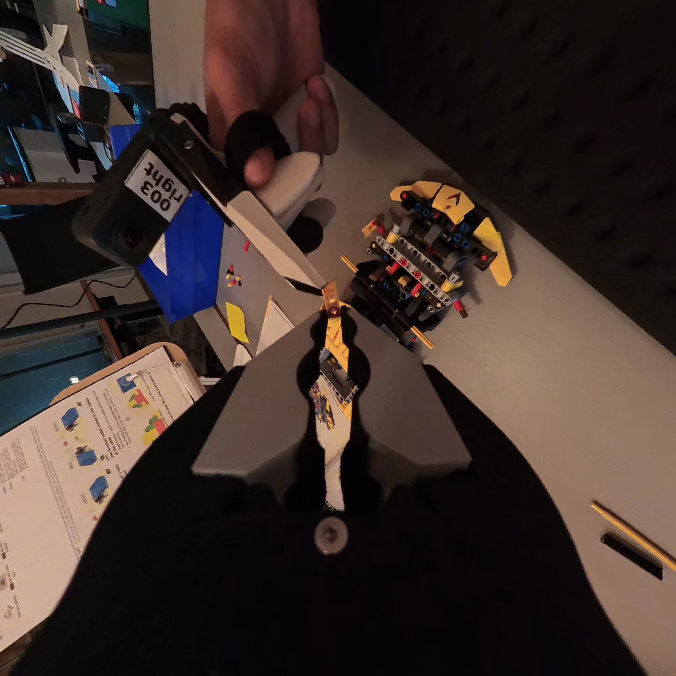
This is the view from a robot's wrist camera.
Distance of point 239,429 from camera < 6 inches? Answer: yes
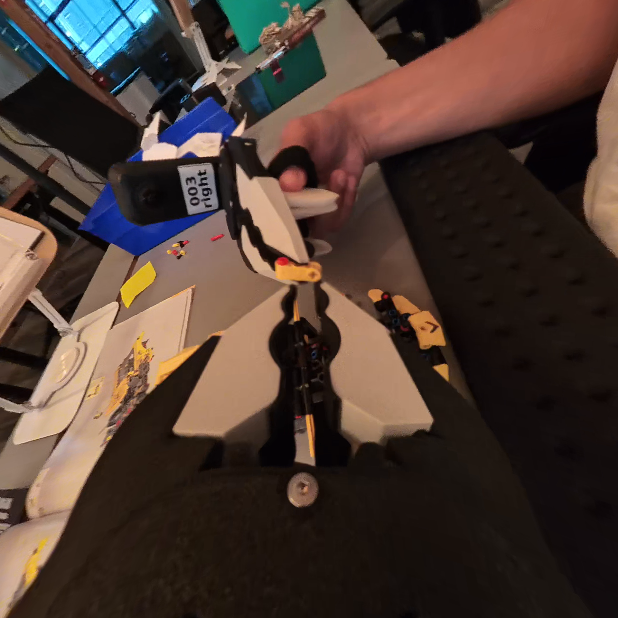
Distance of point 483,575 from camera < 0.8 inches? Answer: no
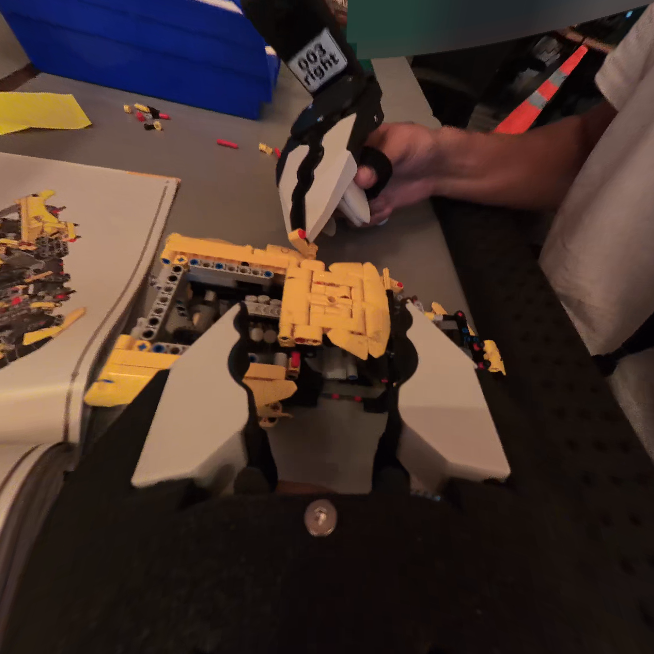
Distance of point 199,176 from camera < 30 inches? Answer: yes
